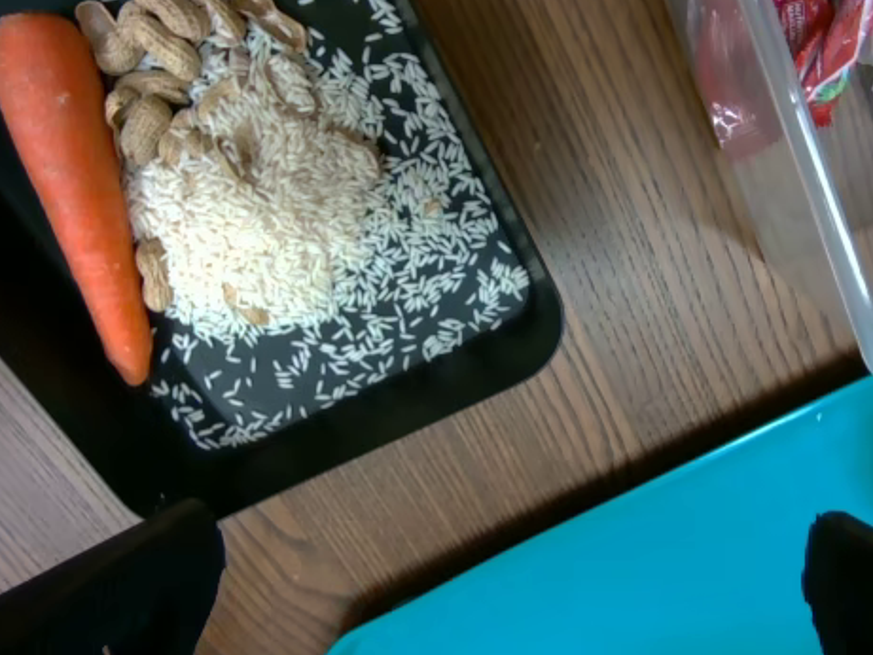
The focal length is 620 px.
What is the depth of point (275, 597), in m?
0.30
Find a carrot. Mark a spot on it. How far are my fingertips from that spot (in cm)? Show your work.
Where the fingertips would meet: at (510, 535), depth ~ 9.5 cm
Carrot: at (48, 88), depth ~ 19.9 cm
Forward = object depth - fingertip depth = 19.9 - 9.5 = 10.4 cm
Right of the fingertips ~ -15.2 cm
Down from the fingertips ~ -10.9 cm
Total distance = sqrt(forward**2 + right**2 + down**2) = sqrt(10.4**2 + (-15.2)**2 + (-10.9)**2) = 21.4 cm
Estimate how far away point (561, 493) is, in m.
0.29
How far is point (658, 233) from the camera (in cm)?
25.2
